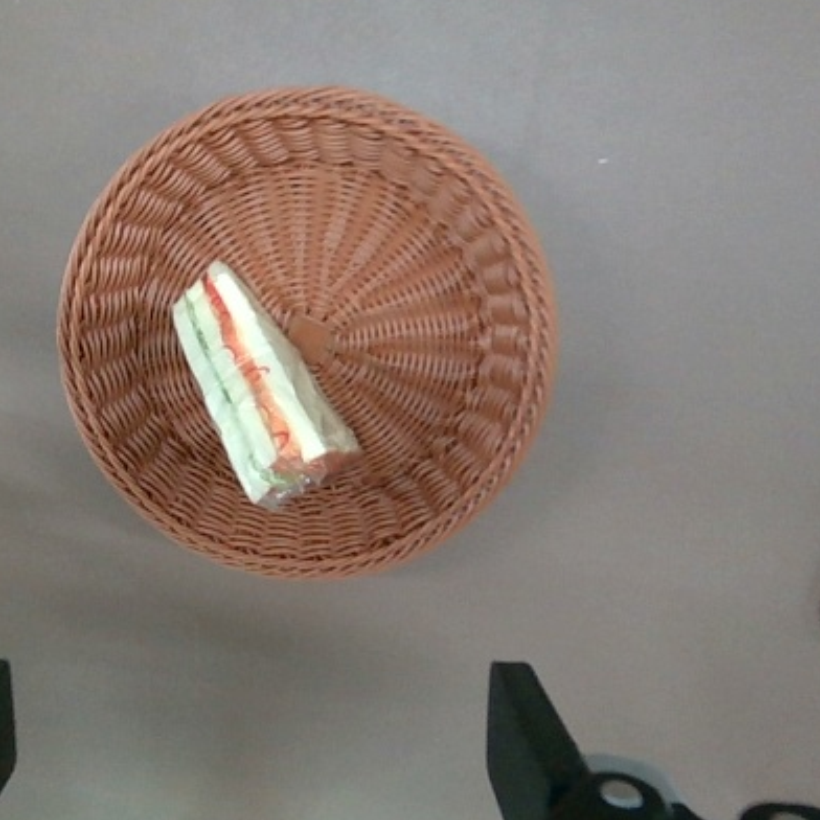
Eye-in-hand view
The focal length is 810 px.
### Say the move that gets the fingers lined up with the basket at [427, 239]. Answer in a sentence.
It needs 3.2 inches to the right and 4.0 inches up.

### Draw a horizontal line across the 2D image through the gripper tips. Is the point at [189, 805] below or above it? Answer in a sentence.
In the 2D image, the point at [189, 805] is below the gripper tips.

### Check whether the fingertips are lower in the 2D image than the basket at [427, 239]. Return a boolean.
True.

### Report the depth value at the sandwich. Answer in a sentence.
It's 17.4 inches away.

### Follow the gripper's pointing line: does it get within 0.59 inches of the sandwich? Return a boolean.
false

